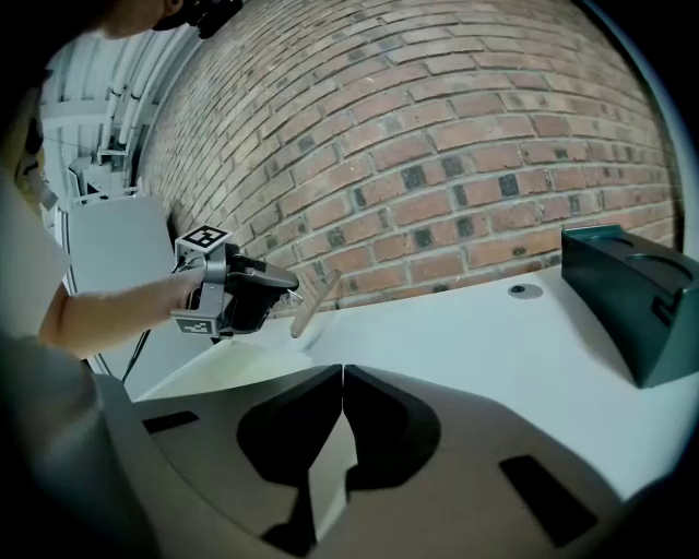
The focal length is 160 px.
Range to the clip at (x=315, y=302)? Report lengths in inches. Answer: 9.9in
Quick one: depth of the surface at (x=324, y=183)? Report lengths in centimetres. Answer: 33.0cm
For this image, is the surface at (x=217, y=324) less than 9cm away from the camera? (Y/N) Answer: N
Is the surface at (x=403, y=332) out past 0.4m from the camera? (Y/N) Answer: N
